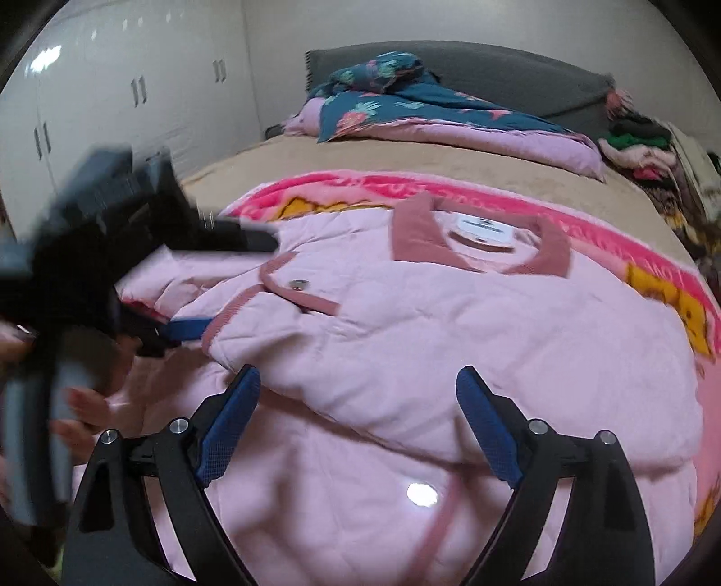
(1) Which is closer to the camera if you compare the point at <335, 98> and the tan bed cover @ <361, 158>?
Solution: tan bed cover @ <361, 158>
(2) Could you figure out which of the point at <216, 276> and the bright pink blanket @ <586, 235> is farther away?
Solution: bright pink blanket @ <586, 235>
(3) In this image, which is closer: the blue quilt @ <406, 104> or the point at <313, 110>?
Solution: blue quilt @ <406, 104>
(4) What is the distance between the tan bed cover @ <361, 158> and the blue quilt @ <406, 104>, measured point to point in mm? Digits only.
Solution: 448
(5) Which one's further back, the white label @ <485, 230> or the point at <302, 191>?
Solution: point at <302, 191>
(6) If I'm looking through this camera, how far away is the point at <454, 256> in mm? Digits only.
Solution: 259
